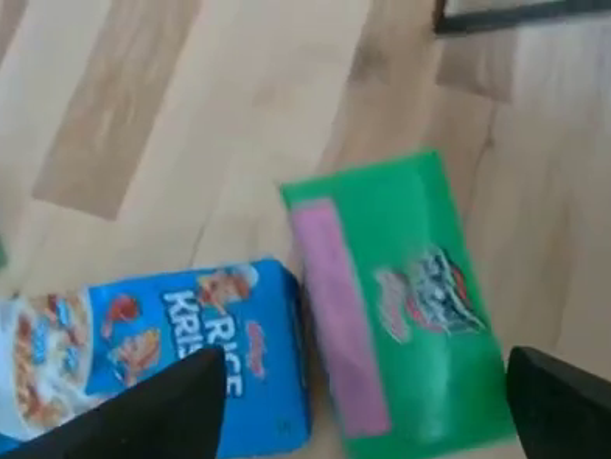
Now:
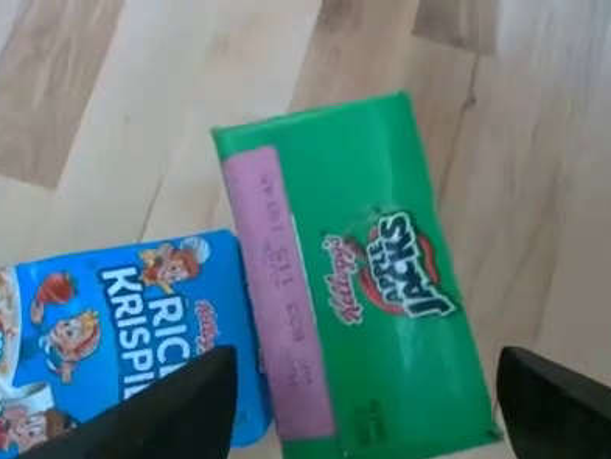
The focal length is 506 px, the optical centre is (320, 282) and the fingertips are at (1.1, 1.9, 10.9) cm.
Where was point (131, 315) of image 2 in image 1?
[189, 332]
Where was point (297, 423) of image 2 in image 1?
[357, 424]
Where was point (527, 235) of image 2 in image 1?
[543, 261]
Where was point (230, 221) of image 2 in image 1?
[282, 253]
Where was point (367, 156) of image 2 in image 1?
[404, 200]
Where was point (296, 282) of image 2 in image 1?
[354, 307]
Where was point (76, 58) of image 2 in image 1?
[135, 108]
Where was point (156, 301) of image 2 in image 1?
[211, 320]
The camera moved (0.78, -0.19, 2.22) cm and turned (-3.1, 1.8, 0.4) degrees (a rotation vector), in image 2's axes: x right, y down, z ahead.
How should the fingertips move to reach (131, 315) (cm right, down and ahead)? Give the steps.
Same point in image 1: (189, 332)
Lens distortion: small
Corrected for the turn = (189, 332) rotated by (3.1, -1.8, -0.4) degrees = (173, 306)
Parallax in x = 173 - 131 = 42 px
Pixels from centre = 173 - 320 = -147 px
Depth = (focal length * move right - pixels from centre * move ahead) / parallax = (506 * 0.78 - (-147) * 2.22) / 42 = (394.68 - (-326.34)) / 42 = 721.02 / 42 = 17.2 cm
Right of the camera = (x - centre x) * depth / focal length = (131 - 320) * 17.2 / 506 = -6.4 cm
Down from the camera = (y - centre y) * depth / focal length = (315 - 282) * 17.2 / 506 = 1.1 cm
Offset = (right, down, depth) - fingertips = (-6.4, 1.1, 17.2) - (1.1, 1.9, 10.9) = (-7.5, -0.8, 6.3) cm
Between the fingers? no
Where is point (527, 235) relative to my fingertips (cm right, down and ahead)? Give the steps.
Same point in image 1: (543, 261)
Lens distortion: small
Corrected for the turn = (543, 261) rotated by (3.1, -1.8, -0.4) degrees = (525, 232)
Parallax in y = 232 - 235 = -3 px, too small to triangulate
Depth by eye ~ 22.0 cm
Right of the camera = (x - centre x) * depth / focal length = (527 - 320) * 22.0 / 506 = 9.0 cm
Down from the camera = (y - centre y) * depth / focal length = (235 - 282) * 22.0 / 506 = -2.0 cm
Offset = (right, down, depth) - fingertips = (9.0, -2.0, 22.0) - (1.1, 1.9, 10.9) = (7.9, -3.9, 11.1) cm
Between the fingers? no
